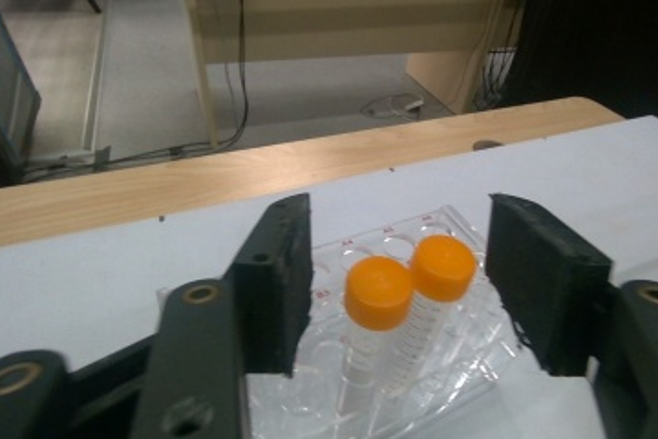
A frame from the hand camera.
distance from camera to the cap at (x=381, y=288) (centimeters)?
The depth is 11.6 cm.
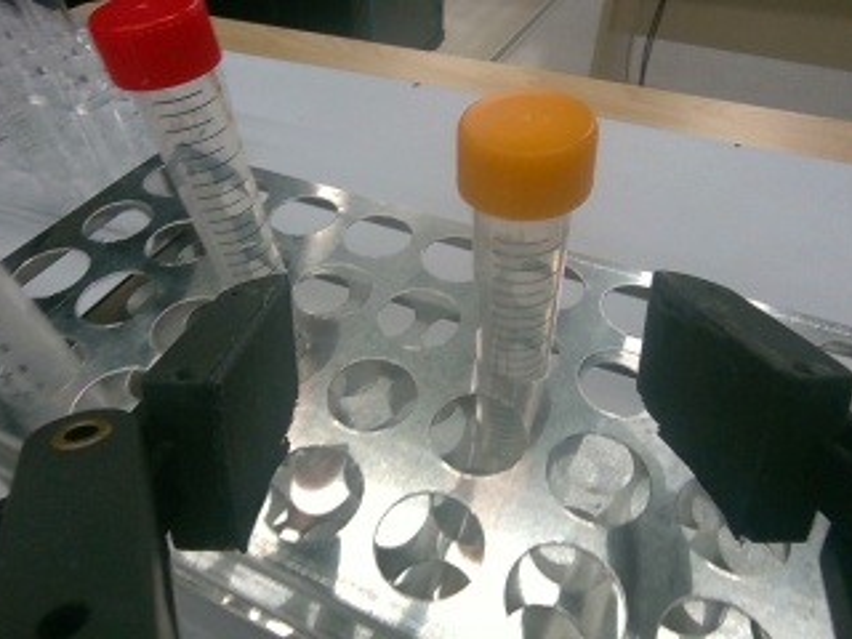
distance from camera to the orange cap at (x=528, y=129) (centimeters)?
The depth is 8.3 cm.
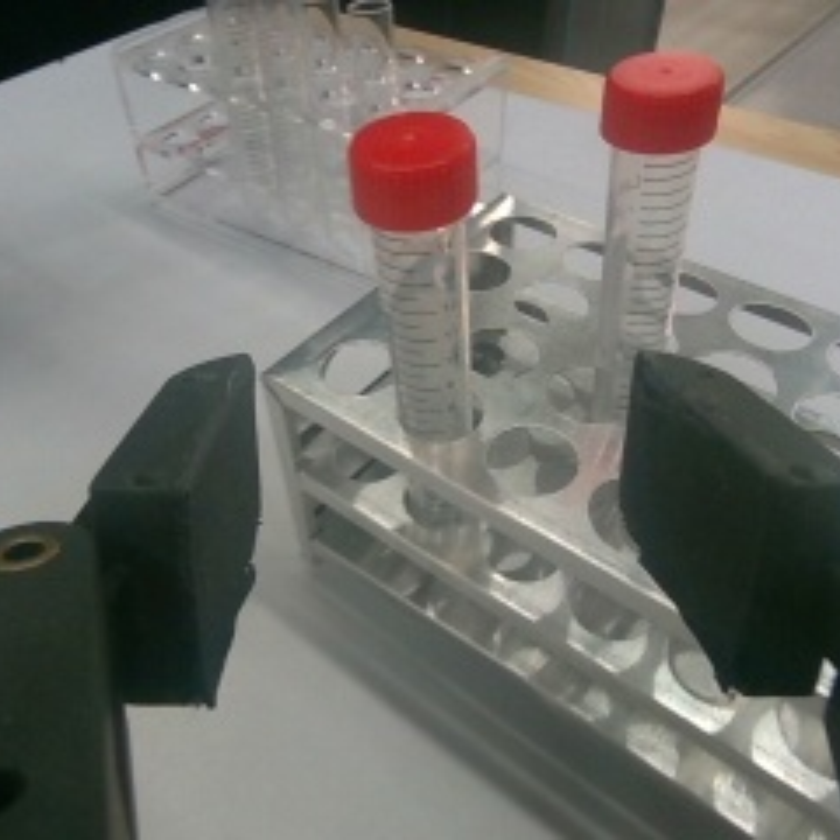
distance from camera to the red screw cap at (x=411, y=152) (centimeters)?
The depth is 11.9 cm.
